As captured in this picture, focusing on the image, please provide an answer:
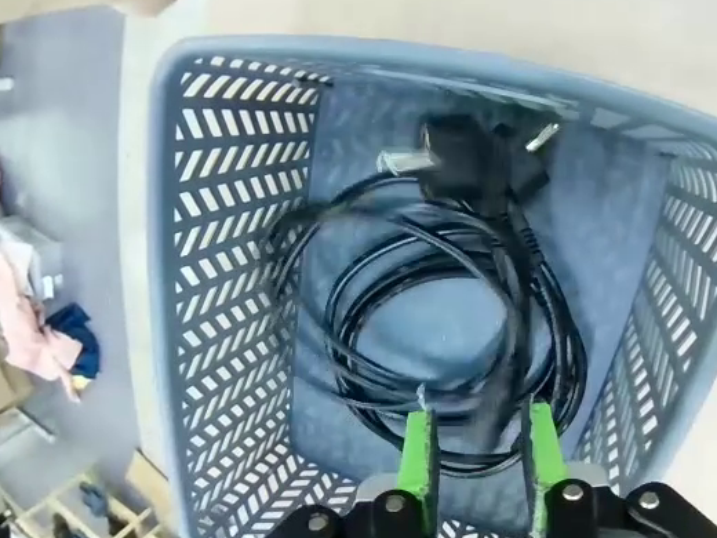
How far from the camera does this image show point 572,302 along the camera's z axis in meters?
0.257

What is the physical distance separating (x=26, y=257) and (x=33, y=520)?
1.557m

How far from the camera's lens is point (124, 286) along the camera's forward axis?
180.7 cm

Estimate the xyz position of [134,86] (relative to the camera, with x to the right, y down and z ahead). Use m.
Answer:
(-0.759, -0.631, 1.513)

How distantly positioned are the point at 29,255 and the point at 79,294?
29.3 centimetres

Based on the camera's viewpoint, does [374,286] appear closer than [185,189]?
No

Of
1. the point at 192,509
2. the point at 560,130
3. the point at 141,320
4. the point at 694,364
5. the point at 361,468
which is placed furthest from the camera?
the point at 141,320

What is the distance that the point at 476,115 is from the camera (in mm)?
250

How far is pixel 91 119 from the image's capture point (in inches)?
64.87

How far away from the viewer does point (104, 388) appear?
2111 millimetres

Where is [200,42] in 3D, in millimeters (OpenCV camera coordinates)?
(-58, -85, 168)

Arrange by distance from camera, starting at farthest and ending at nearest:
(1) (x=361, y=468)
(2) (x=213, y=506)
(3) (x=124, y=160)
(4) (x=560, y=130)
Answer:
(3) (x=124, y=160)
(1) (x=361, y=468)
(2) (x=213, y=506)
(4) (x=560, y=130)

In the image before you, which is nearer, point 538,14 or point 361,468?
point 538,14

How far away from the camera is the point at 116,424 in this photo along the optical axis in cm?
216.4

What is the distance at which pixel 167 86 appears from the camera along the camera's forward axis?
183 mm

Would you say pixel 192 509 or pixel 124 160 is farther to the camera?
pixel 124 160

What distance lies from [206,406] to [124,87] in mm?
1625

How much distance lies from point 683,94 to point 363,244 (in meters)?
0.202

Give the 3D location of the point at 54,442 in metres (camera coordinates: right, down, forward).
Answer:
(-1.926, 1.070, 2.618)

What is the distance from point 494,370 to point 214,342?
6.26 inches

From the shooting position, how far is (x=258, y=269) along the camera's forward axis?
282 millimetres

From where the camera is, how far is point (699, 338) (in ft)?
0.438

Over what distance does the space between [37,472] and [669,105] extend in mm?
4035
